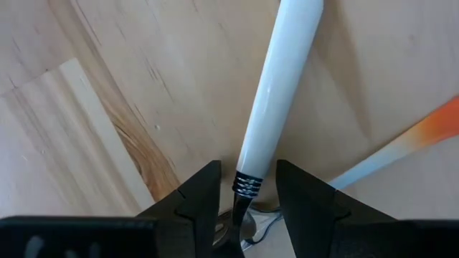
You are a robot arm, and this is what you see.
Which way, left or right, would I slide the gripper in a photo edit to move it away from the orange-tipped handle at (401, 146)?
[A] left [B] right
A
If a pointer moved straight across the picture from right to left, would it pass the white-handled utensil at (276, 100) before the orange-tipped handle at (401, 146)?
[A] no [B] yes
A
